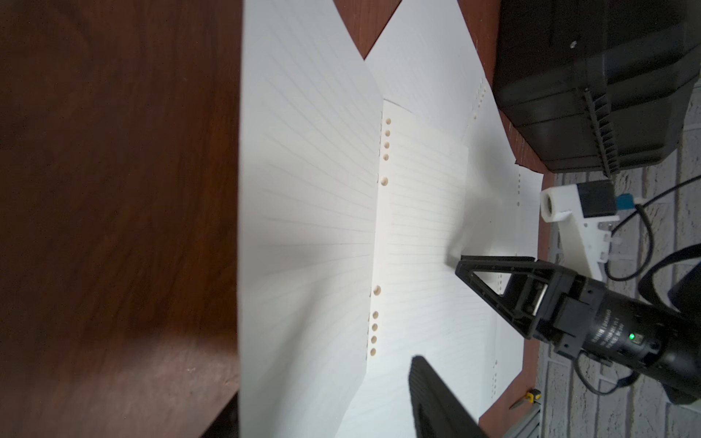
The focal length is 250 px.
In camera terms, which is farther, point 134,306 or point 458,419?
point 134,306

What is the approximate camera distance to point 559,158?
0.502 meters

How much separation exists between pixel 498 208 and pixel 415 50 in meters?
0.257

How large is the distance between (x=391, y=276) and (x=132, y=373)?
0.166 meters

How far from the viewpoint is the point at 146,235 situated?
112 mm

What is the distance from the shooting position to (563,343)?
0.670ft

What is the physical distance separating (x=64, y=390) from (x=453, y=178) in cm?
31.0

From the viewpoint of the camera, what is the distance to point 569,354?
0.669 ft

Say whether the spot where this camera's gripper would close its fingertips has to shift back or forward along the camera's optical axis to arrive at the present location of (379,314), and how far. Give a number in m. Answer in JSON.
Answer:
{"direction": "forward", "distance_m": 0.102}

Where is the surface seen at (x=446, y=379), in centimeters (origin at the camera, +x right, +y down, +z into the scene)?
(11.4, 16.7, 27.8)

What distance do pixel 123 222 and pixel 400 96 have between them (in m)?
0.206

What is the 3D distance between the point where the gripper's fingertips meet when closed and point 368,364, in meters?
0.112

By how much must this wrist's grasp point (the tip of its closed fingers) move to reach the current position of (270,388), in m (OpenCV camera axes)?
(-0.027, 0.005, -0.008)

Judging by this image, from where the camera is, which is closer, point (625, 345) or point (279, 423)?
point (279, 423)

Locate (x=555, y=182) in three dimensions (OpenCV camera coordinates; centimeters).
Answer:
(52.6, -9.5, 61.4)

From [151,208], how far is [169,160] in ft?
0.074

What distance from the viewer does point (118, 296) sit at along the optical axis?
106 mm

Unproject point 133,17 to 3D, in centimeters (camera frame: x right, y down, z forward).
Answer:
(-9.2, -8.3, 10.6)

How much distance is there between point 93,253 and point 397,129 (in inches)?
7.96

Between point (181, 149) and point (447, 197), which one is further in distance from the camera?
point (447, 197)

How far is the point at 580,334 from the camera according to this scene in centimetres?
20.4

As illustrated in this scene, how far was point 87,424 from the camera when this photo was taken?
0.102 metres

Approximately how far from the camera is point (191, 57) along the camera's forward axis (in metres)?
0.119

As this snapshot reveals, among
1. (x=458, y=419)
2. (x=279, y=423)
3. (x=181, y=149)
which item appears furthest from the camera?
(x=181, y=149)

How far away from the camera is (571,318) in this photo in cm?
20.5

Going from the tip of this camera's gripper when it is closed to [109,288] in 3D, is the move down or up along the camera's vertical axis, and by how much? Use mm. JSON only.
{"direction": "up", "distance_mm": 24}

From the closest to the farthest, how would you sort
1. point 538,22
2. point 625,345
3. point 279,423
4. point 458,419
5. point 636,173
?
point 458,419
point 279,423
point 625,345
point 538,22
point 636,173
